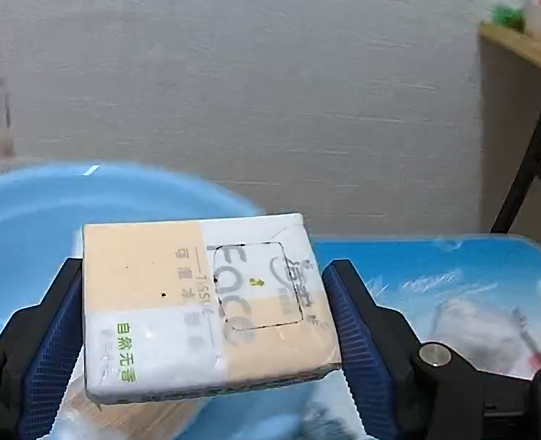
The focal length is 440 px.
please estimate depth for pixel (451,102)
Options: 835 millimetres | 501 millimetres | 301 millimetres | 181 millimetres
Answer: 835 millimetres
please estimate depth for pixel (517,164)
Options: 2710 millimetres | 954 millimetres | 4567 millimetres | 1608 millimetres
Answer: 954 millimetres
please estimate depth for pixel (60,89)
Options: 6055 millimetres | 718 millimetres | 1461 millimetres | 2974 millimetres
Answer: 718 millimetres
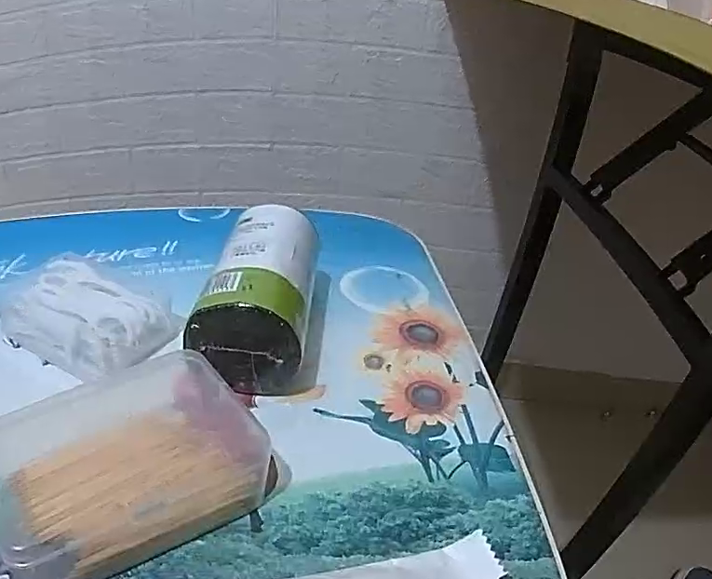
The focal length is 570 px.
please estimate depth for pixel (142,235)
Options: 214 millimetres | 348 millimetres
Answer: 348 millimetres
please estimate depth for pixel (203,72)
Options: 1083 millimetres | 714 millimetres
Answer: 714 millimetres
please estimate depth for pixel (240,166)
Options: 504 millimetres | 1264 millimetres | 798 millimetres | 2002 millimetres
Answer: 798 millimetres
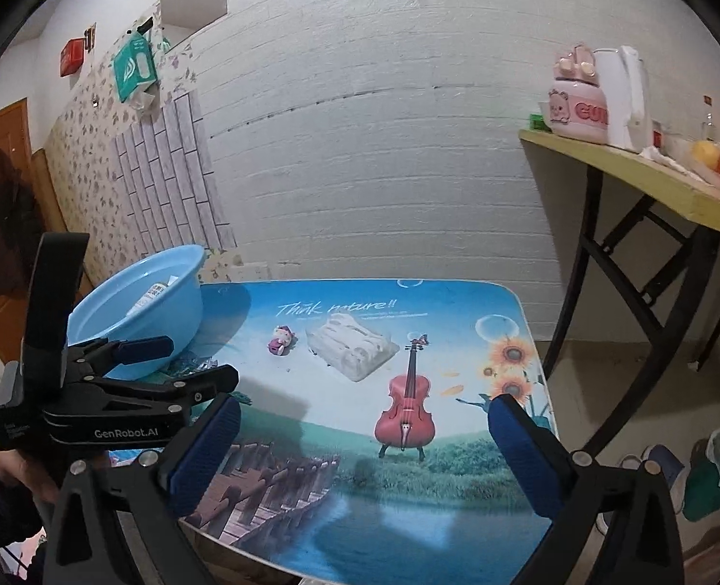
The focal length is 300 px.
please estimate depth for pixel (279,491)
Options: 244 millimetres | 347 millimetres | 120 millimetres | 171 millimetres
Answer: 171 millimetres
please estimate depth for pixel (193,326)
Options: 171 millimetres | 340 millimetres
Answer: 340 millimetres
please estimate depth for pixel (118,284)
Options: 2687 millimetres | 1400 millimetres | 729 millimetres | 380 millimetres
Answer: 380 millimetres
